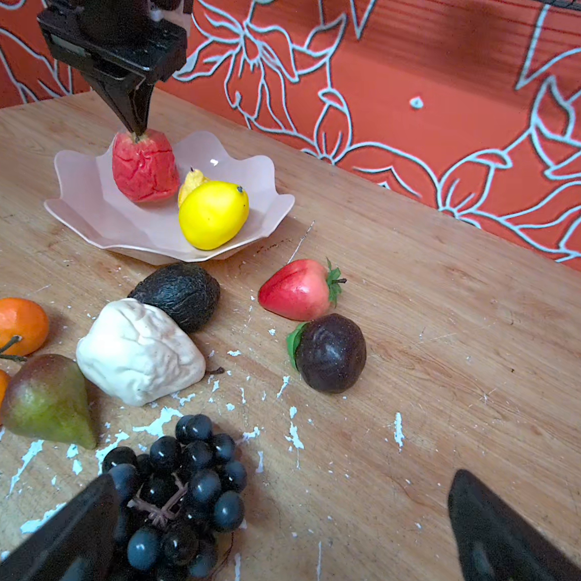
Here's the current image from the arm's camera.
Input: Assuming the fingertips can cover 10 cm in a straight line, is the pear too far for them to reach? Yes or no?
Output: Yes
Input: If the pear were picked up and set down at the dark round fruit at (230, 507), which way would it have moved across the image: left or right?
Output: right
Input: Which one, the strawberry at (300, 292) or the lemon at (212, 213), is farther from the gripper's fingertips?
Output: lemon
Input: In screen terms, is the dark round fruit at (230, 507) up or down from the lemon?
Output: down
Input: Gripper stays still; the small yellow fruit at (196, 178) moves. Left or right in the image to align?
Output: right
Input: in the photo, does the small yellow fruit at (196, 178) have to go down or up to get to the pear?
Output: down
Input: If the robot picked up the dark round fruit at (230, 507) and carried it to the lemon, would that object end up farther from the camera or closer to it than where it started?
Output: farther
